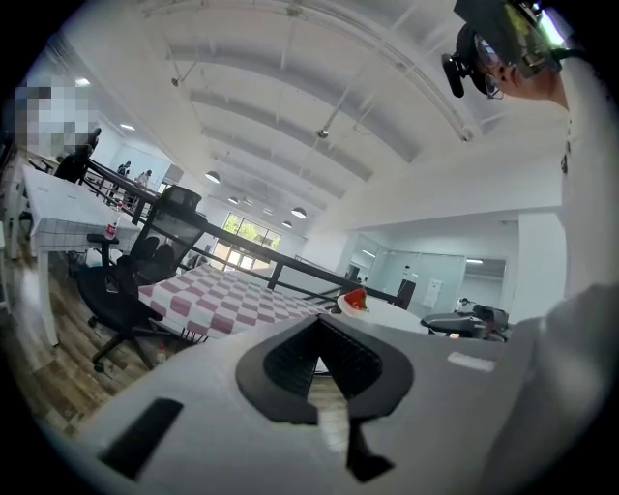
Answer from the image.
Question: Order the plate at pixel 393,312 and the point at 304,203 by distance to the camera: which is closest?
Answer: the plate at pixel 393,312

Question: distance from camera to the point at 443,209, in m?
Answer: about 1.696 metres

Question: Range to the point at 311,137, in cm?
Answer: about 340.1 centimetres

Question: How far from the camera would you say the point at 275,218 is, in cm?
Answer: about 699.3 centimetres

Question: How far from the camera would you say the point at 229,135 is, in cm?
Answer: about 399.3 centimetres

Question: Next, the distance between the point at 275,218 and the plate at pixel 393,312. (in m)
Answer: about 7.213 metres

